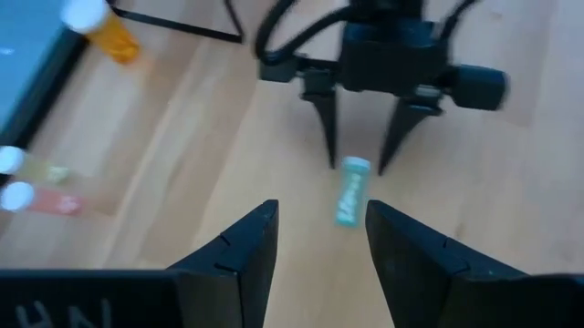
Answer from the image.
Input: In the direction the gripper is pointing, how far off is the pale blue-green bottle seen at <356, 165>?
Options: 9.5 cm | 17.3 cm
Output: 17.3 cm
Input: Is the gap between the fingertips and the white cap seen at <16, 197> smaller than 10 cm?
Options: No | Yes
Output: No
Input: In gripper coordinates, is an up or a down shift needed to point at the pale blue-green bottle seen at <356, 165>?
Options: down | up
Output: down
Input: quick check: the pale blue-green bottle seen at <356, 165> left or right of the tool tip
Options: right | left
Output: right
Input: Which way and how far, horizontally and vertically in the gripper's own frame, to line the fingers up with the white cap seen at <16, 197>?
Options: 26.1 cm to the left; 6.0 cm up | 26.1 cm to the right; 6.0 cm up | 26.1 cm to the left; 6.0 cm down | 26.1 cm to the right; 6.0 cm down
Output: 26.1 cm to the left; 6.0 cm down
